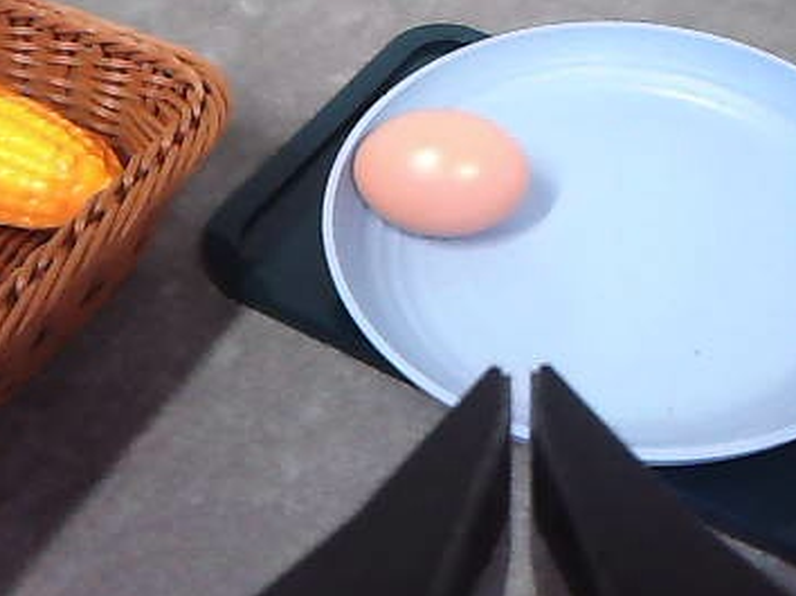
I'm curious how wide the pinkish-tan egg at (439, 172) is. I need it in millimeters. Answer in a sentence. The real-world width of the pinkish-tan egg at (439, 172) is close to 59 millimeters.
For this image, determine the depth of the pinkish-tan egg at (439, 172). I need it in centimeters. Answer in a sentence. The z-distance from the camera to the pinkish-tan egg at (439, 172) is 32.9 centimeters.
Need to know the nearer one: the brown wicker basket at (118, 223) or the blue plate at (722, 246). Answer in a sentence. Of the two, the brown wicker basket at (118, 223) and the blue plate at (722, 246), the one nearest the camera is the brown wicker basket.
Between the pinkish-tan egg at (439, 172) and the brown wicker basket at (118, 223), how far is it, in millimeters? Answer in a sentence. The pinkish-tan egg at (439, 172) lies at a distance from the brown wicker basket at (118, 223) of about 98 millimeters.
